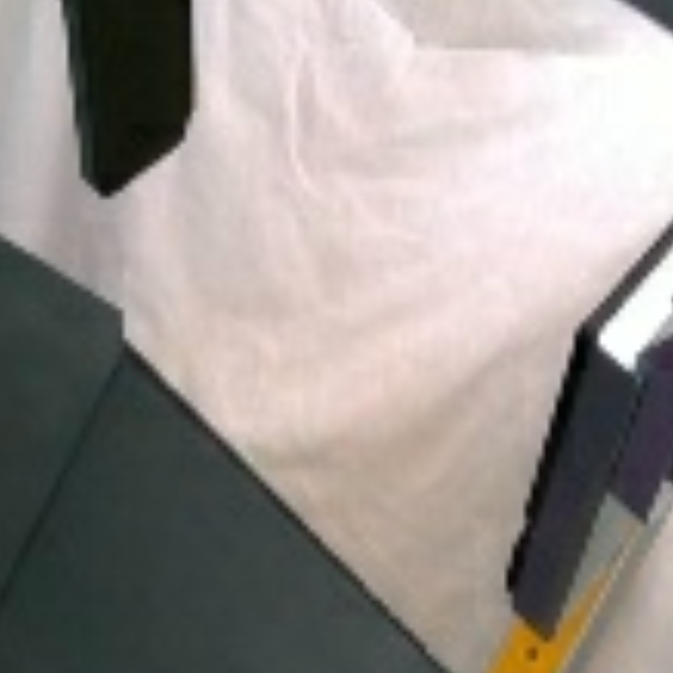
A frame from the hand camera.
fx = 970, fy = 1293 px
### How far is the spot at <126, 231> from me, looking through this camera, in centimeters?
About 79.5 cm.

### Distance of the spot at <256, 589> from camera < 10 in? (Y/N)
N.

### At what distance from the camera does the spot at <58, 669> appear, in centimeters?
About 49.9 cm.

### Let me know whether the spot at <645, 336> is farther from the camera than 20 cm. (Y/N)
N.

